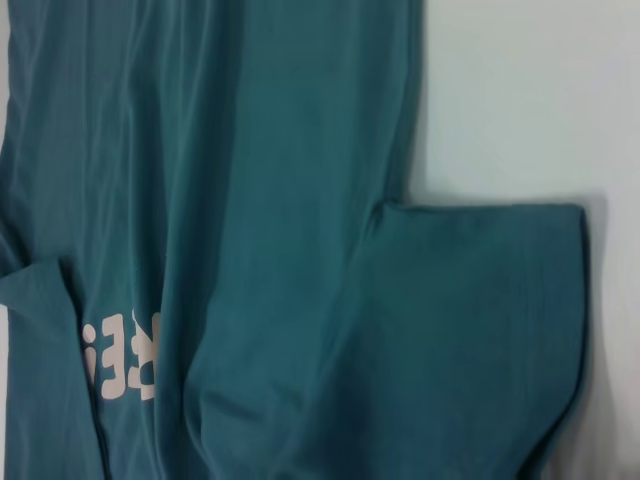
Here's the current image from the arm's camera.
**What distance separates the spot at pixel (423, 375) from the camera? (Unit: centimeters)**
23.3

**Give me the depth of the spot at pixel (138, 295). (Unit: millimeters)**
363

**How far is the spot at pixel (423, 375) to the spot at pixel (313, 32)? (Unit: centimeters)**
17.1

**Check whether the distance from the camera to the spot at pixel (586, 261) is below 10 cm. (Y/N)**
N

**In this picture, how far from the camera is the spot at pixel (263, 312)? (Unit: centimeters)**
29.0

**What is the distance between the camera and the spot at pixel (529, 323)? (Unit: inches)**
8.1

